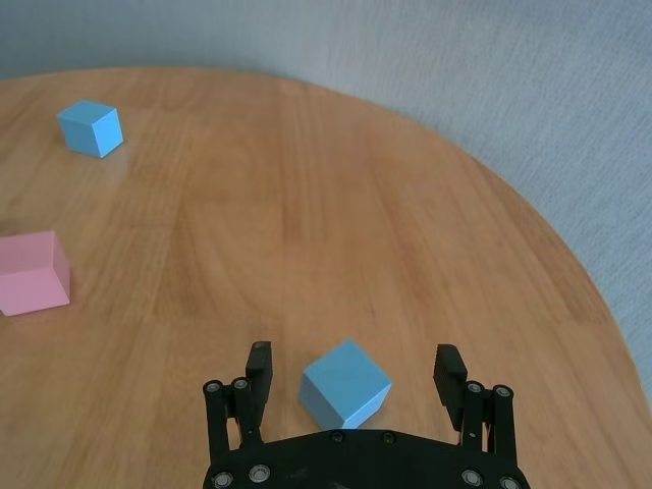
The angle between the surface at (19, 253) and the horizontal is 2 deg.
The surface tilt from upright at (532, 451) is 90 deg.
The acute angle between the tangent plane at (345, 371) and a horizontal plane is 0 deg.
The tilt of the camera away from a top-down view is 46 deg.
